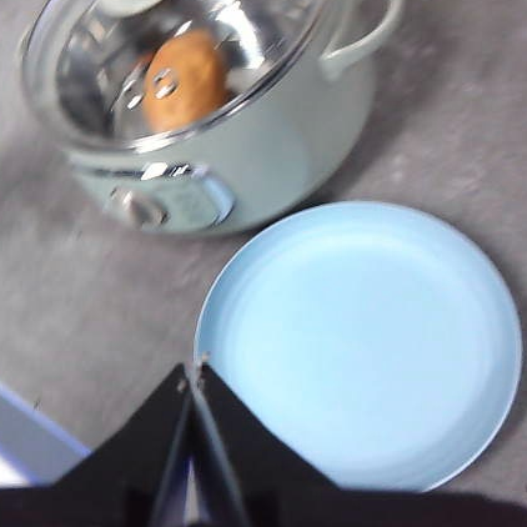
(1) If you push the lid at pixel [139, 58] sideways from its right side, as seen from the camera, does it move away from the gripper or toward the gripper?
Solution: away from the gripper
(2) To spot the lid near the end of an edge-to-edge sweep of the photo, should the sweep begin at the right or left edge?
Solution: right
